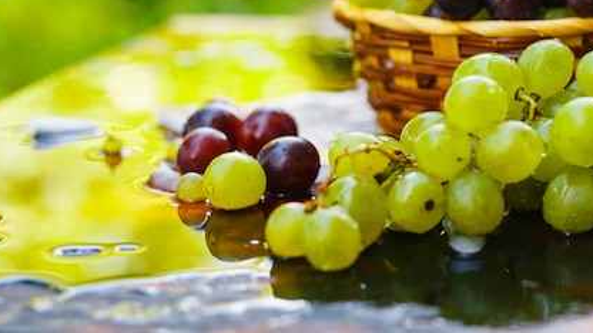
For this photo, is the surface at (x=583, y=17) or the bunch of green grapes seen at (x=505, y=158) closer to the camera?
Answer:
The bunch of green grapes seen at (x=505, y=158)
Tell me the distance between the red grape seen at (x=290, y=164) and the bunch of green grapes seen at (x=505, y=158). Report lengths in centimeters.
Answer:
8.5 centimeters
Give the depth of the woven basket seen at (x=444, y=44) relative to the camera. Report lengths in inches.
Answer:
22.1 inches
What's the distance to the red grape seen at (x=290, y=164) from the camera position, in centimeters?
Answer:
51.6 centimeters
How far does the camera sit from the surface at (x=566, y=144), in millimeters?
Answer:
469 millimeters
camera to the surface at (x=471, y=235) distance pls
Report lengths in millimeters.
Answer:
471 millimeters
